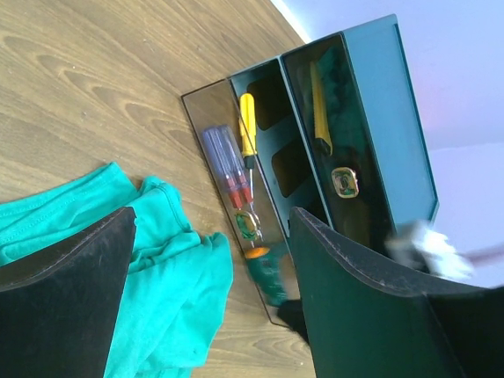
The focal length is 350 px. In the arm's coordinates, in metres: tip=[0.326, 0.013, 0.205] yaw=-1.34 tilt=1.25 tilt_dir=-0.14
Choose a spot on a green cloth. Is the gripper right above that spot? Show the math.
Green cloth: at (171, 316)
Spot straight below the gripper: (48, 228)
Error right in the image: about 0.084 m
Error up in the image: about -0.069 m
Image right, in the arm's axes = (cos(yaw), sin(yaw)) = (cos(-1.34), sin(-1.34)) = (0.229, -0.973)
Image up, in the arm's axes = (-sin(yaw), cos(yaw)) = (0.973, 0.229)
Move = error right * image right + error up * image up = 0.084 * (0.229, -0.973) + (-0.069) * (0.973, 0.229) = (-0.048, -0.098) m
New position = tip + move = (0.326, 0.013) + (-0.048, -0.098) = (0.278, -0.085) m
Length of the move = sqrt((-0.048)^2 + (-0.098)^2) = 0.109 m
Lined up (within 0.02 m)? 0.109 >= 0.02, so no
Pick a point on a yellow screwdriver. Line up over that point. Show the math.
Yellow screwdriver: at (246, 100)
Spot straight below the gripper: (48, 228)
Error right in the image: about 0.235 m
Error up in the image: about 0.180 m
Image right, in the arm's axes = (cos(yaw), sin(yaw)) = (cos(-1.34), sin(-1.34)) = (0.229, -0.973)
Image up, in the arm's axes = (-sin(yaw), cos(yaw)) = (0.973, 0.229)
Move = error right * image right + error up * image up = 0.235 * (0.229, -0.973) + 0.180 * (0.973, 0.229) = (0.229, -0.187) m
New position = tip + move = (0.326, 0.013) + (0.229, -0.187) = (0.555, -0.174) m
Length of the move = sqrt(0.229^2 + (-0.187)^2) = 0.296 m
Already lined up (within 0.02 m)? 0.296 >= 0.02, so no
